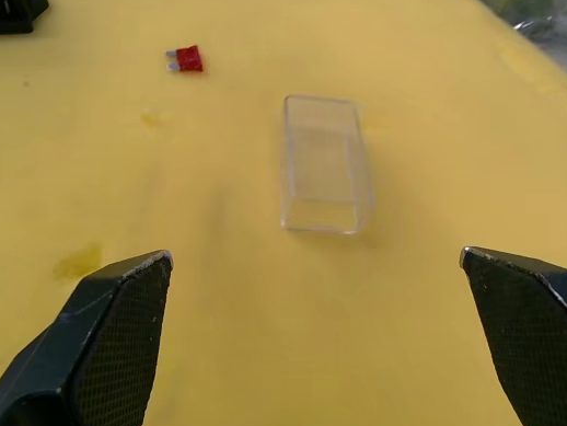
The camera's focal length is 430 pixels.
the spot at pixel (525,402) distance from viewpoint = 77 millimeters
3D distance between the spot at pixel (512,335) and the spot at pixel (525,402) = 12 millimeters
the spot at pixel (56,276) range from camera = 151 millimeters
